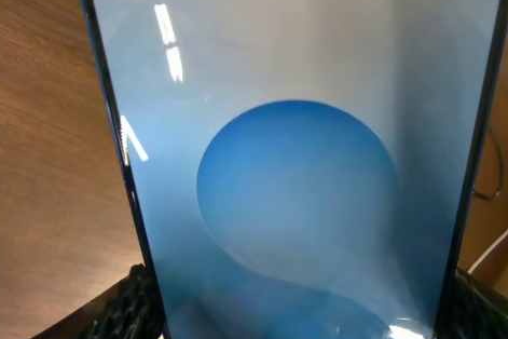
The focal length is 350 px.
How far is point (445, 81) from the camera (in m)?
0.07
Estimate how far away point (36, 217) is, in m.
0.31
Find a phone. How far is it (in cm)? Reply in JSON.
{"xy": [298, 80], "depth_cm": 6.8}
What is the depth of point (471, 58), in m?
0.07
